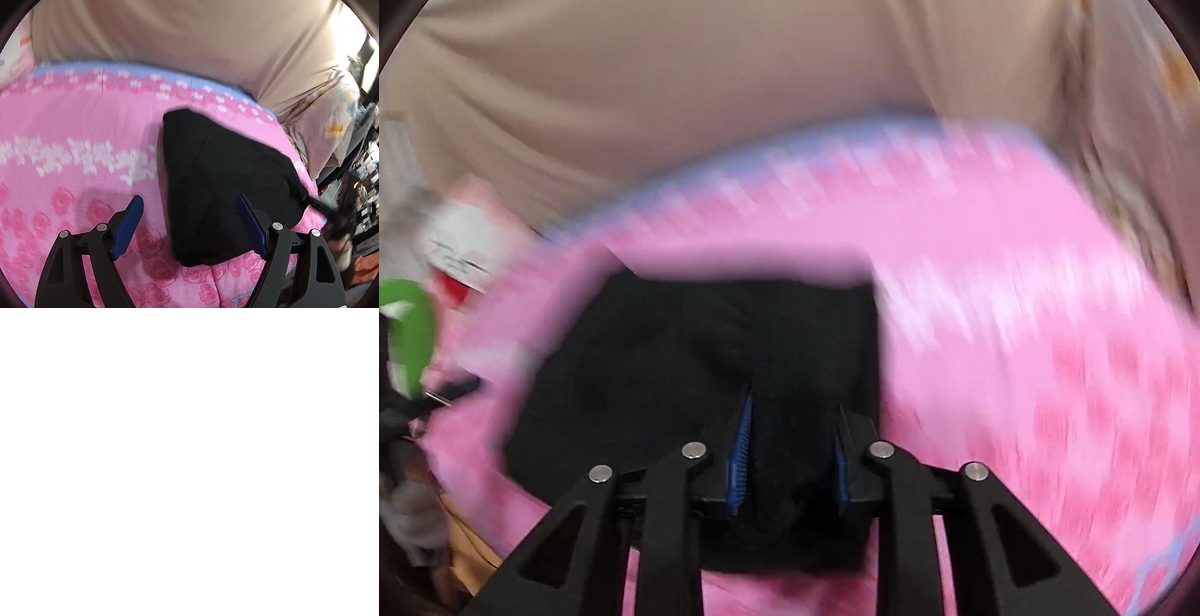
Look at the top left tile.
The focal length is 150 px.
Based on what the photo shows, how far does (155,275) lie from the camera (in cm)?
12.4

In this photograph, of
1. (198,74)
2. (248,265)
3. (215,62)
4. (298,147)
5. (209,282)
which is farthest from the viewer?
(298,147)

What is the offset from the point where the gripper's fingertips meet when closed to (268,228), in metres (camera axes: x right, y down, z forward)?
(0.046, 0.006, -0.061)

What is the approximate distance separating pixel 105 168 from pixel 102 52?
0.444m

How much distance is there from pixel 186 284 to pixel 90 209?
0.487 feet

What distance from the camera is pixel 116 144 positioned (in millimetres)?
215

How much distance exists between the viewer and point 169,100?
0.356 metres

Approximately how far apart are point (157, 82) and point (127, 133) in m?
0.248

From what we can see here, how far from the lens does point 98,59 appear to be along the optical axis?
1.160 ft

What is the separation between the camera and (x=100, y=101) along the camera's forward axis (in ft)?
0.845

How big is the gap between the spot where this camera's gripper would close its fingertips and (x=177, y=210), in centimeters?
3.4

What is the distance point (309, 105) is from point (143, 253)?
2.844 feet

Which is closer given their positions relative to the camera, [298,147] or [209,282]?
[209,282]

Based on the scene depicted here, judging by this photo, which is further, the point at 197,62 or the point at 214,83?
the point at 214,83

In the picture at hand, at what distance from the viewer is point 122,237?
68 millimetres

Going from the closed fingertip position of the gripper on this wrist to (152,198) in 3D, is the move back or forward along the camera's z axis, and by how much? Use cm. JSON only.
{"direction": "forward", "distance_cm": 5.9}

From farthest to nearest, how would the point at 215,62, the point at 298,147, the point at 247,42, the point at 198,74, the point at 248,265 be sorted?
1. the point at 298,147
2. the point at 198,74
3. the point at 215,62
4. the point at 247,42
5. the point at 248,265

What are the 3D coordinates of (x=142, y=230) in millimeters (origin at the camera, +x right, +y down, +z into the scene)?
(-58, 87, 155)

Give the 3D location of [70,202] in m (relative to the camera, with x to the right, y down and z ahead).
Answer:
(-0.152, 0.055, 0.132)

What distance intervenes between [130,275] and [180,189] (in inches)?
4.74

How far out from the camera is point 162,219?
0.576ft

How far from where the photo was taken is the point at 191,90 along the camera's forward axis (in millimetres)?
441

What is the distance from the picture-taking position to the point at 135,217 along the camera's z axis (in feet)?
0.310

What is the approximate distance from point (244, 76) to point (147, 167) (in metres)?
0.550

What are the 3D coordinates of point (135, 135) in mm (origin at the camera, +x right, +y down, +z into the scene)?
(-96, -40, 243)

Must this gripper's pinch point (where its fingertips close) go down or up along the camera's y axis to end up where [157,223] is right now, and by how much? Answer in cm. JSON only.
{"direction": "down", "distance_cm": 4.7}

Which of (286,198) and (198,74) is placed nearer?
(286,198)
